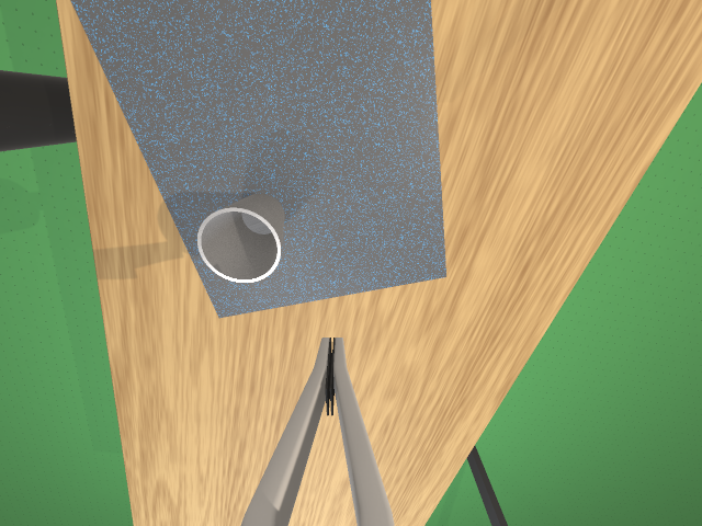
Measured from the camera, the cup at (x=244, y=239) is 31 cm away.
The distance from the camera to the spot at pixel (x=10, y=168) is 101 cm.
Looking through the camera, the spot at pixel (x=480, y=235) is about 35 cm away.
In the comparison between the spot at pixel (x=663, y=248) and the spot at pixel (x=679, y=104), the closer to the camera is the spot at pixel (x=679, y=104).
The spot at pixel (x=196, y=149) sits 30 cm from the camera.
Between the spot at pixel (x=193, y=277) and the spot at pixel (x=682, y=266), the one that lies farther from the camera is the spot at pixel (x=682, y=266).
